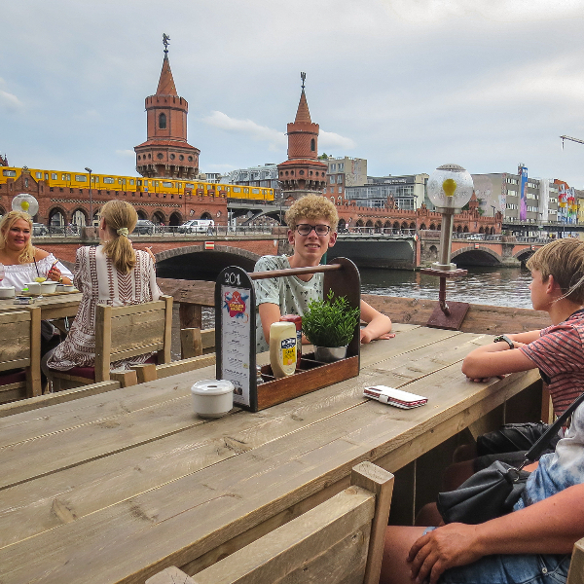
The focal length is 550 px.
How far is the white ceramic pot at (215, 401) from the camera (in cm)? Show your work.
Edges: (191, 395), (233, 395)
Physical size ≈ 10.3 cm
Size in pixels = 233 - 191 = 42 px
Depth = focal length · physical size / size in pixels = 550 · 10.3 / 42 = 134.9 cm
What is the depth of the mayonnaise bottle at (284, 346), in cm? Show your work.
Edges: (282, 321), (282, 377)
Physical size ≈ 15.2 cm
Size in pixels = 377 - 321 = 56 px
Depth = focal length · physical size / size in pixels = 550 · 15.2 / 56 = 149.3 cm
